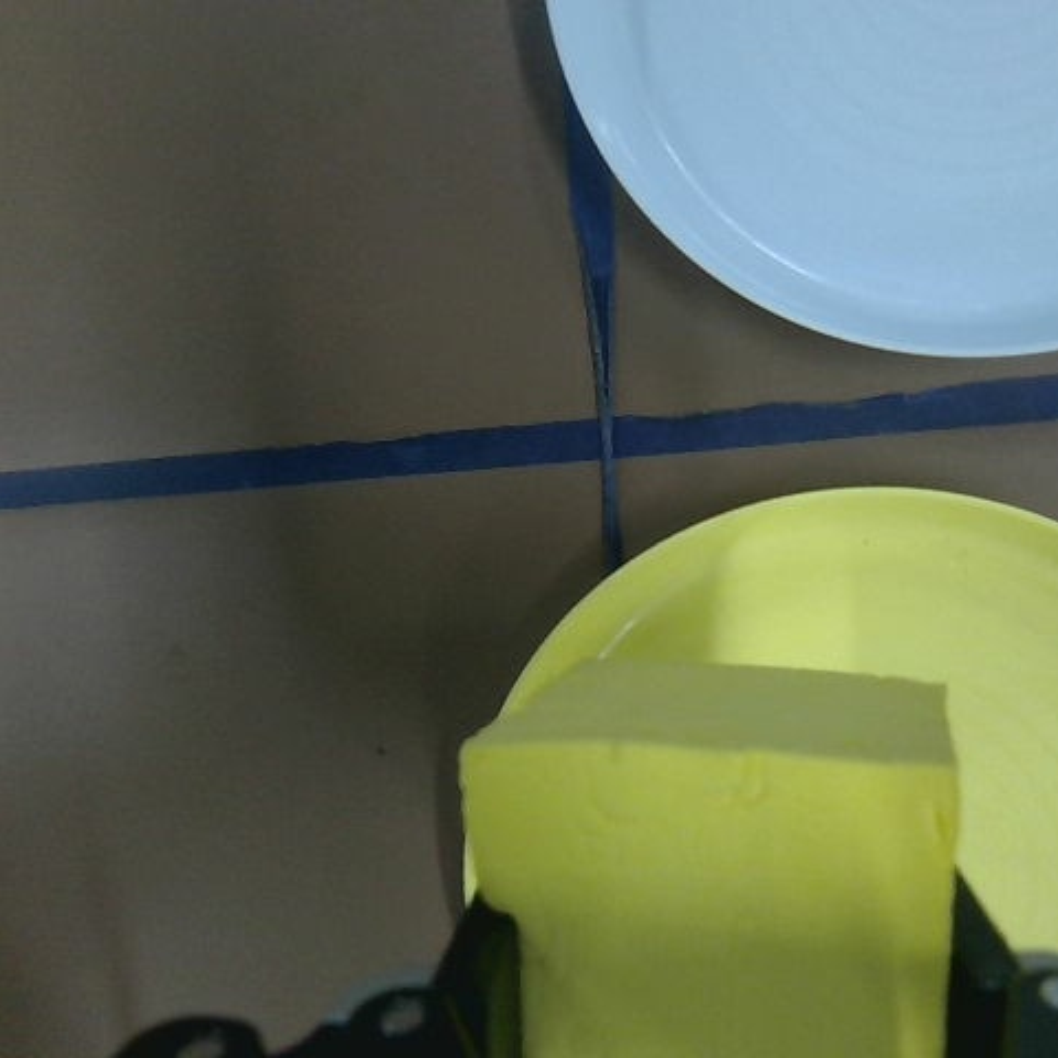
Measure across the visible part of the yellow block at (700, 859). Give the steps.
Real size: about 6.1 cm
Endpoints: (468, 859), (953, 859)
Size in pixels = 953 - 468 = 485 px
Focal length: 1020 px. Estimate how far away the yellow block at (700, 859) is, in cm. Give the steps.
Distance = focal length * real size / size in pixels = 1020 * 6.1 / 485 = 12.8 cm
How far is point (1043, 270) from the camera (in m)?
0.219
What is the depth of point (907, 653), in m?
0.236
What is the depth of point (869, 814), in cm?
12.2
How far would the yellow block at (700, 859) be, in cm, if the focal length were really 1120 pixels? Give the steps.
Distance = focal length * real size / size in pixels = 1120 * 6.1 / 485 = 14.1 cm
